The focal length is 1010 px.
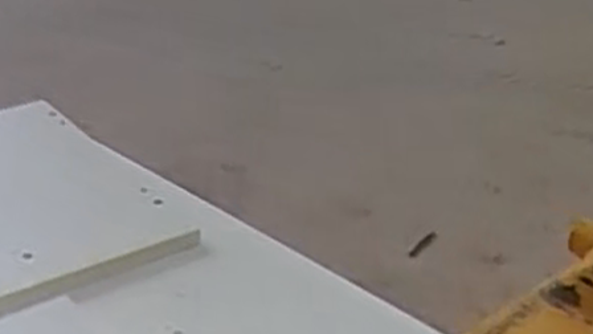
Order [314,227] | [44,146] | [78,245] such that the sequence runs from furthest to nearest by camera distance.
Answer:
[314,227] → [44,146] → [78,245]

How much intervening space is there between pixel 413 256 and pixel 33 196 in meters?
0.529

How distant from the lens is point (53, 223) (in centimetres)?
98.4

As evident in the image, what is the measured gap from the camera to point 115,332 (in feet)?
2.679

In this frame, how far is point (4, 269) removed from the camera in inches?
35.77

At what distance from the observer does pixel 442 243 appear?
135.0 centimetres

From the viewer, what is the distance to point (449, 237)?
1364 millimetres

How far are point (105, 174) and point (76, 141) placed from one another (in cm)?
9.7

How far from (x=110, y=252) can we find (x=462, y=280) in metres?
0.531

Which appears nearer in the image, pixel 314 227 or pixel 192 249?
pixel 192 249

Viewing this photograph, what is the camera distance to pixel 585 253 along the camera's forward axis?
105.6cm

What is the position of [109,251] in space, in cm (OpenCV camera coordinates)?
(-18.1, 8.1, 96.7)

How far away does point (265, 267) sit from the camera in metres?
1.004

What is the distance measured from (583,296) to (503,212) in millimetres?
367

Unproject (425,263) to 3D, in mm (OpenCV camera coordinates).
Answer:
(168, 125, 1335)

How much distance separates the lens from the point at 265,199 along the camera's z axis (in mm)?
1442

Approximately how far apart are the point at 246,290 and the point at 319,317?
0.072 meters

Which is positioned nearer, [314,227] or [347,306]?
[347,306]

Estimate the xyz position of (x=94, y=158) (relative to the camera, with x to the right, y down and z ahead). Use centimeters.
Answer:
(-23.1, -1.0, 114.3)

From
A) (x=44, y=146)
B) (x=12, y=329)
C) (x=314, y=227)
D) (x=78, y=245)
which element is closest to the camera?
(x=12, y=329)

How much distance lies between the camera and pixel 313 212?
1.431 m

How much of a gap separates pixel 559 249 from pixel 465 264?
120mm
